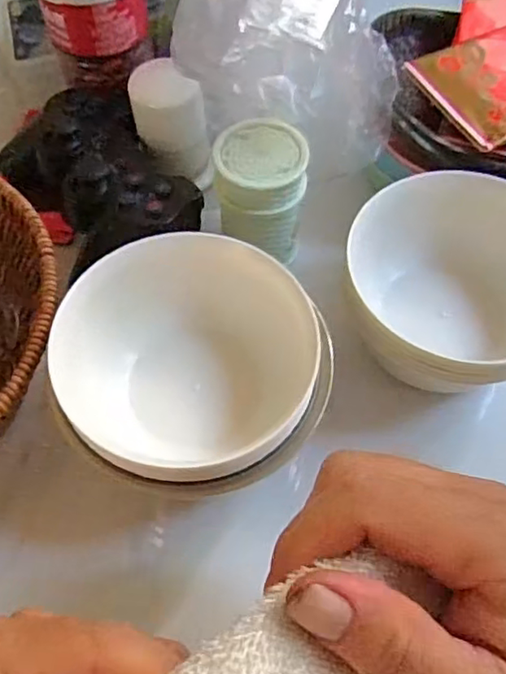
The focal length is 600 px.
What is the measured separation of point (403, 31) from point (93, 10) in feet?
0.640

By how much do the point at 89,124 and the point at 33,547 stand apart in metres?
0.251

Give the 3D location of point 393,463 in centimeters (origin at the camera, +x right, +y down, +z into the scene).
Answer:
(4.1, 3.7, 17.2)

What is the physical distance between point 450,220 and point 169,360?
0.537 feet

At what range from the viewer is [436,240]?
32.8cm

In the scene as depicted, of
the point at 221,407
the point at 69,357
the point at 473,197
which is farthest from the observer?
the point at 473,197

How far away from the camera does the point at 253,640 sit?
13.2 centimetres

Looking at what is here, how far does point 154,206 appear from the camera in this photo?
346 millimetres

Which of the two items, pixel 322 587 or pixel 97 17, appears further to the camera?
pixel 97 17

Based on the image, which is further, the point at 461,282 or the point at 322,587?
the point at 461,282

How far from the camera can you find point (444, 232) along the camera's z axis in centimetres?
32.6

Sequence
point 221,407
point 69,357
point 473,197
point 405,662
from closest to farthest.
1. point 405,662
2. point 69,357
3. point 221,407
4. point 473,197

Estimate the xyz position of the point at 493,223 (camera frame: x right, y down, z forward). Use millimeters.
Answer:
(123, -56, 317)

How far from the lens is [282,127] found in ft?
1.119

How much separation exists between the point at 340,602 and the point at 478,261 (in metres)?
0.236

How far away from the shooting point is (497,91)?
341 mm

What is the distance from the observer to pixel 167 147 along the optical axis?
382 millimetres

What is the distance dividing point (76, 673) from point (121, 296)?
170mm

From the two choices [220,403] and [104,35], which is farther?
[104,35]

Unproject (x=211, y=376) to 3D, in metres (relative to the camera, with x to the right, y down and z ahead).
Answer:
(-0.020, 0.021, 0.291)

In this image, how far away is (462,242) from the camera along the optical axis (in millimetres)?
324

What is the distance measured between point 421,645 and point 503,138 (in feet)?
0.897

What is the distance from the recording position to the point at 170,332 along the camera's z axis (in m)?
0.289
